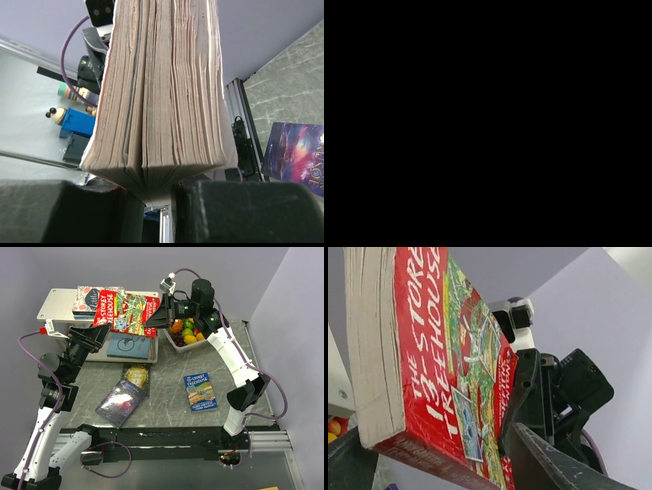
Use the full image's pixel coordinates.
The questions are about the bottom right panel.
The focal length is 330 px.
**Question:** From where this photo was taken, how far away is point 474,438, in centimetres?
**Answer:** The camera is 18.9 centimetres from point 474,438.

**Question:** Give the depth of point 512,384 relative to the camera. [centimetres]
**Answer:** Close to 30.8 centimetres.

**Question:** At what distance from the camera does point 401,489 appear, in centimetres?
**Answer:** Its depth is about 97.3 centimetres.

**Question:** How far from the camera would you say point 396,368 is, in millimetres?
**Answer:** Point 396,368 sits about 111 millimetres away.

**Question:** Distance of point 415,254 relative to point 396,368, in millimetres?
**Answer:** Close to 64 millimetres.

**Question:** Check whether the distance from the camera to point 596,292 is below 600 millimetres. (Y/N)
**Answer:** N

